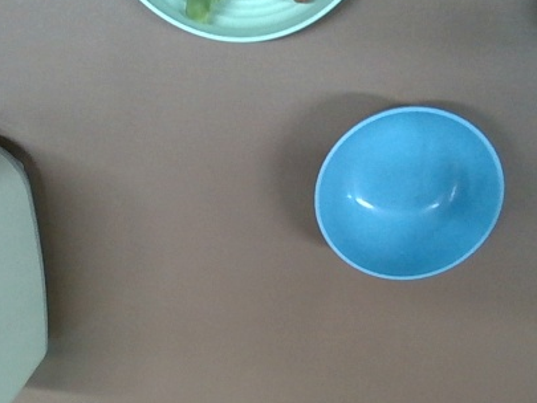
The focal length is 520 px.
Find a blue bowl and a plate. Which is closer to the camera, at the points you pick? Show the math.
Blue bowl: pixel (411, 183), depth: about 41.6 cm
Plate: pixel (252, 17), depth: about 36.3 cm
Comparison: 36.3 < 41.6
Answer: plate
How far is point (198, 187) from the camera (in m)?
0.441
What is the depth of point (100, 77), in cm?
40.2
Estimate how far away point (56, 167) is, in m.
0.440
